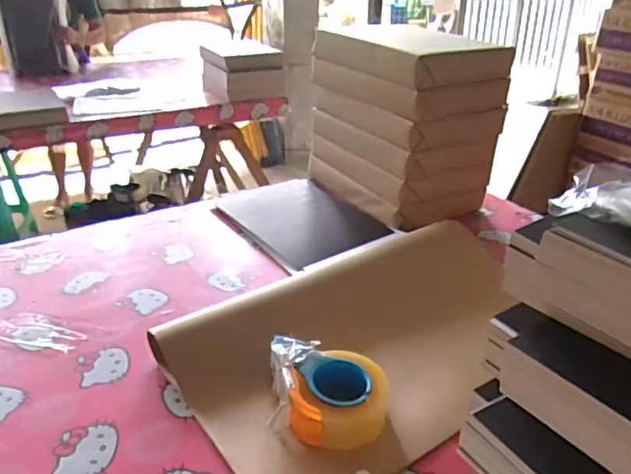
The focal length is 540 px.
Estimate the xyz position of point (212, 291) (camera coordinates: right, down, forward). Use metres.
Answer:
(-0.184, 0.098, 0.961)

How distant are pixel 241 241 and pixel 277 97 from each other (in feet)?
4.263

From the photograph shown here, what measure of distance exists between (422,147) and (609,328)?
728mm

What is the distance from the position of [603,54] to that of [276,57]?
1220 millimetres

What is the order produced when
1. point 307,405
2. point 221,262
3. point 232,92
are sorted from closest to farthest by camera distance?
point 307,405 < point 221,262 < point 232,92

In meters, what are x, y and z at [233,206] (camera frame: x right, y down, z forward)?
(-0.190, -0.069, 1.245)

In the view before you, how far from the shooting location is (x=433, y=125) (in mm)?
1063

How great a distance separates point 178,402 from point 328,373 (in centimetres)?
20.5

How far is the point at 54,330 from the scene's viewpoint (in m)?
0.854

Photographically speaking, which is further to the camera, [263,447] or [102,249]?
[102,249]

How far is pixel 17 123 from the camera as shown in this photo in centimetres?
178.3

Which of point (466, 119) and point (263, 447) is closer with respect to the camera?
point (263, 447)

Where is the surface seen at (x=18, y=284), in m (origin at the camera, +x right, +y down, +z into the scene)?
(-0.539, 0.085, 0.979)

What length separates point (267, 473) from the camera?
0.621m

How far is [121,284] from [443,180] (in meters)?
0.680

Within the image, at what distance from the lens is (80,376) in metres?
0.760

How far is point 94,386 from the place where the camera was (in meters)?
0.746

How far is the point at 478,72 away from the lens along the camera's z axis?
1067 mm

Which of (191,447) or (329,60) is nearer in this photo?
(191,447)

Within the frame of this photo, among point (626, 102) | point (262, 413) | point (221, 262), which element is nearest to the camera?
point (262, 413)

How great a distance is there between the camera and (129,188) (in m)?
2.426

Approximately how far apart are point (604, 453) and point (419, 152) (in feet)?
2.425

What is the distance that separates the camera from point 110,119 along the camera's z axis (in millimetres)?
1968
